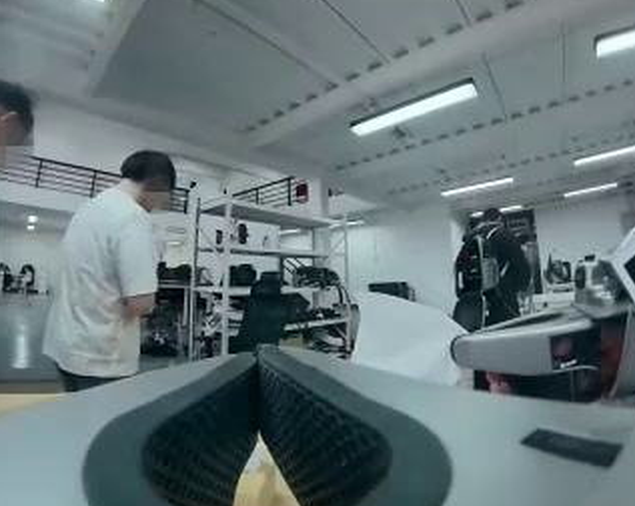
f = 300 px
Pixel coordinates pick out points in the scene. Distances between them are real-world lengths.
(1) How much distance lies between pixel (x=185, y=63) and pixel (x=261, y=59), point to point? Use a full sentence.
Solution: The real-world distance between pixel (x=185, y=63) and pixel (x=261, y=59) is approximately 62 cm.
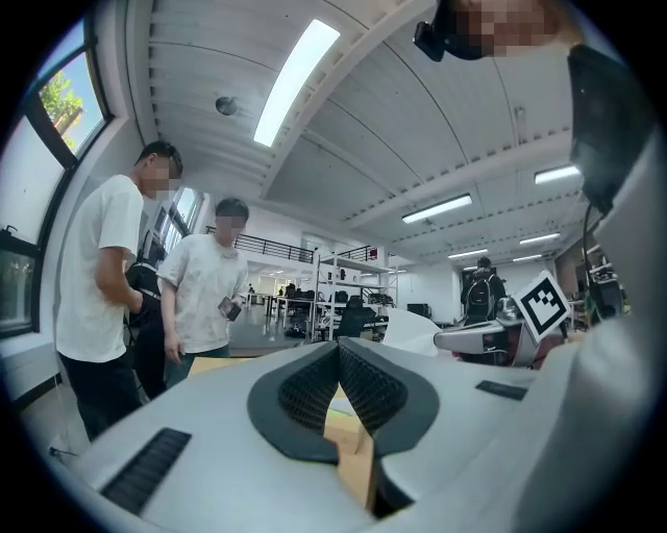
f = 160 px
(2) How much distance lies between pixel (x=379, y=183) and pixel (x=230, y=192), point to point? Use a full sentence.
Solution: The real-world distance between pixel (x=379, y=183) and pixel (x=230, y=192) is approximately 228 cm.
